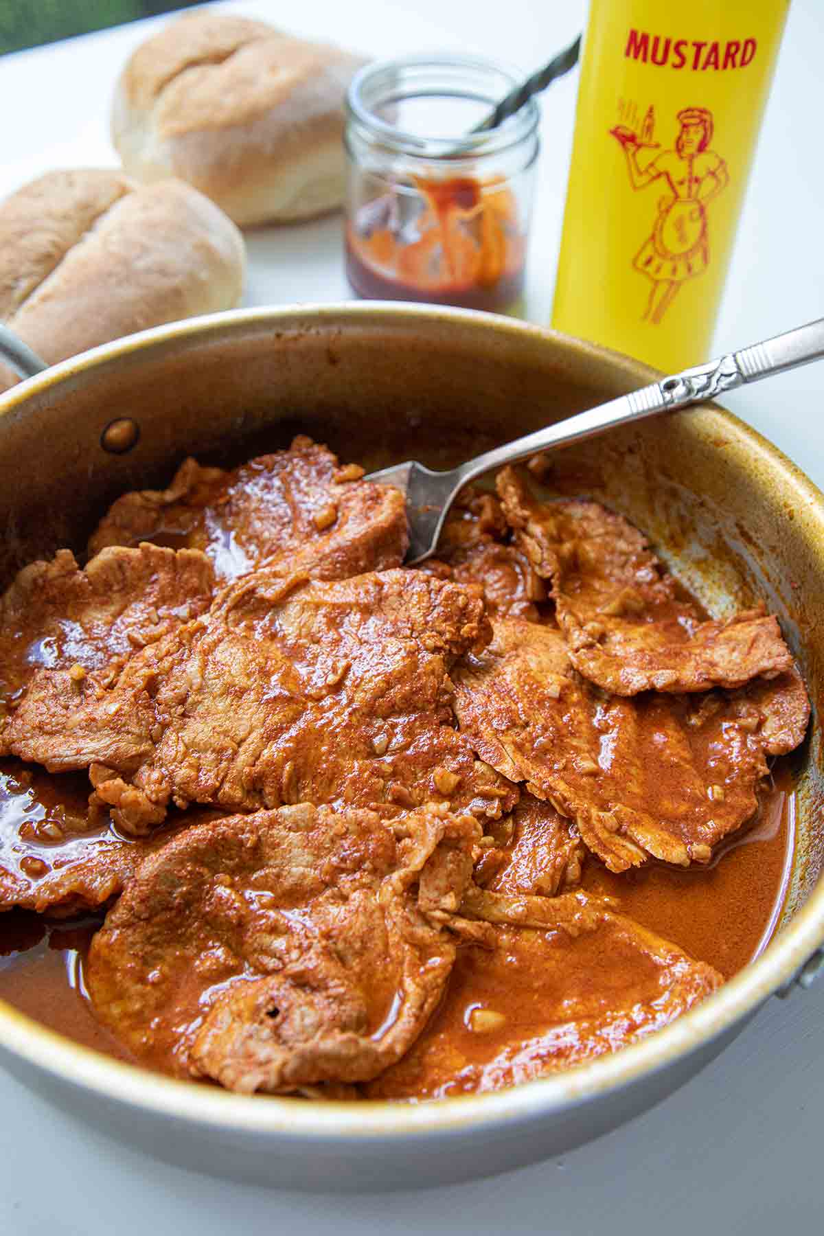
the cooked meat slice at pixel (282, 945) vs the crusty white bread roll at pixel (237, 117) farther = crusty white bread roll
the spot at pixel (359, 500) / the spoon handle at pixel (531, 86) distance (cm) = 18.4
the crusty white bread roll at pixel (237, 117) to the cooked meat slice at pixel (282, 945) straight line (cm) = 36.2
lens-to-spoon handle at pixel (531, 86) distance (cm) = 64.0
the spot at pixel (18, 285) to the glass jar at pixel (439, 183) straight line (cm) = 16.0
